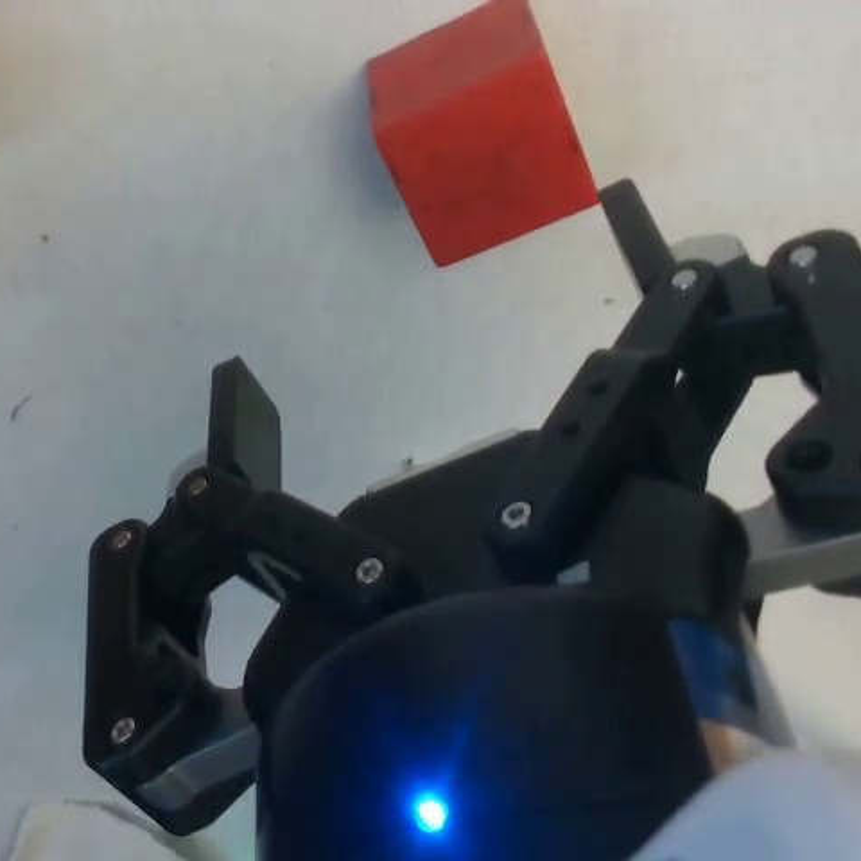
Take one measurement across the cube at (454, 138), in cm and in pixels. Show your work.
Actual span: about 4.8 cm
Edges: (388, 165), (563, 94)
Apparent span = sqrt((563 - 388)^2 + (165 - 94)^2) = 189 px
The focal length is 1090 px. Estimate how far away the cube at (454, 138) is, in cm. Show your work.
Distance = focal length * actual span / apparent span = 1090 * 4.8 / 189 = 27.7 cm
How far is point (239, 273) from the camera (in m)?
0.386
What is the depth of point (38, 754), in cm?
59.2
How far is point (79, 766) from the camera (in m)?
0.598
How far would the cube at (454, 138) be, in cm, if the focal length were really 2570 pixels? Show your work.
Distance = focal length * actual span / apparent span = 2570 * 4.8 / 189 = 65.3 cm
